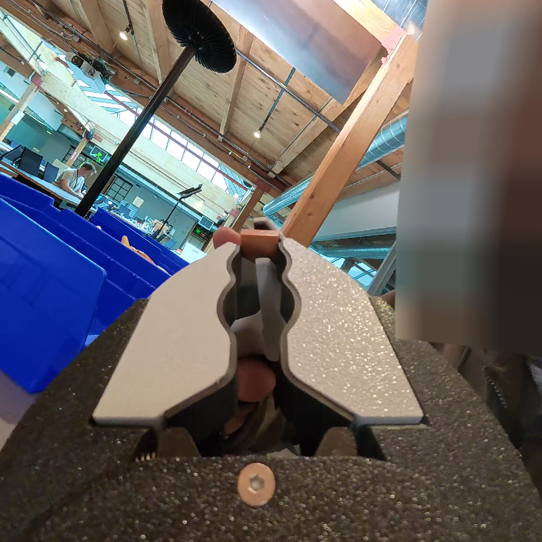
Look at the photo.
> Which of these is closer to the viewer: the spot at 517,414 or the spot at 413,370?
(A) the spot at 517,414 (B) the spot at 413,370
(B) the spot at 413,370
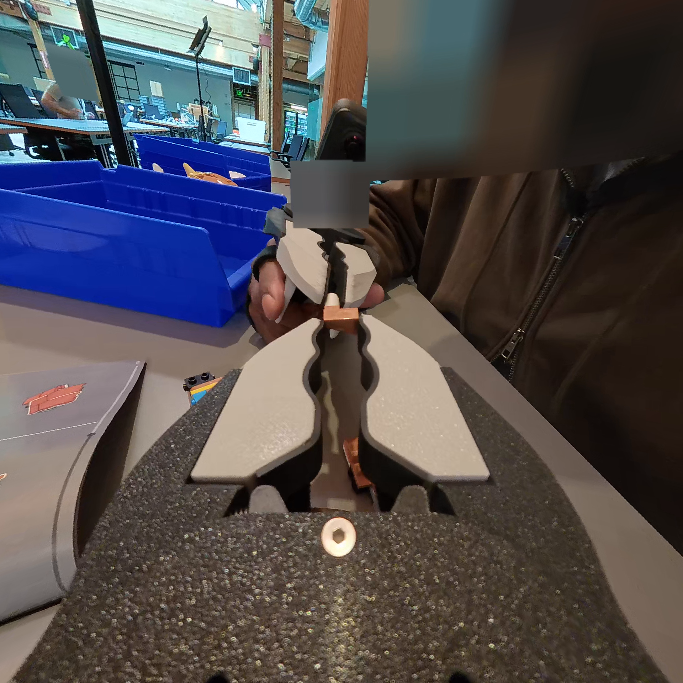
> Which of these is closer to the viewer: the spot at 229,329 or the spot at 672,609?
(A) the spot at 229,329 (B) the spot at 672,609
(B) the spot at 672,609
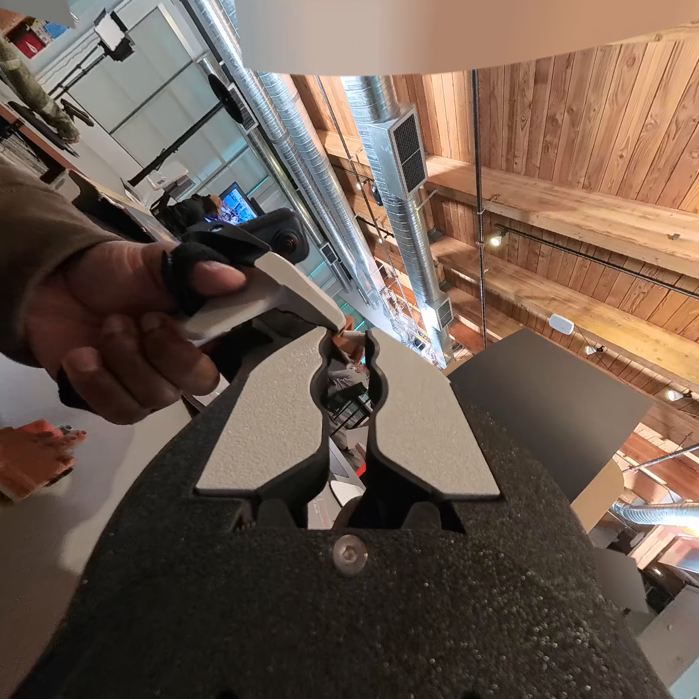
> Which of these is closer to the viewer: the spot at 572,67 or the spot at 490,226?
(A) the spot at 490,226 (B) the spot at 572,67
(B) the spot at 572,67
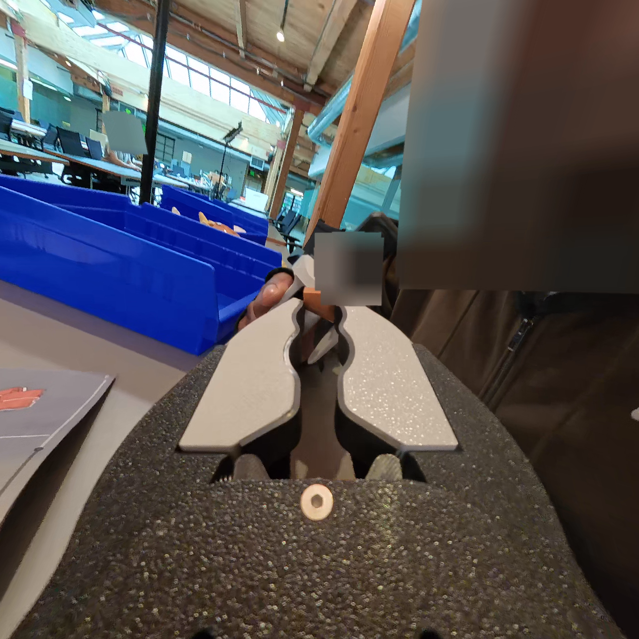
> Which of these is closer to the viewer: the spot at 26,80 or the spot at 232,277?
(A) the spot at 26,80 (B) the spot at 232,277
(B) the spot at 232,277
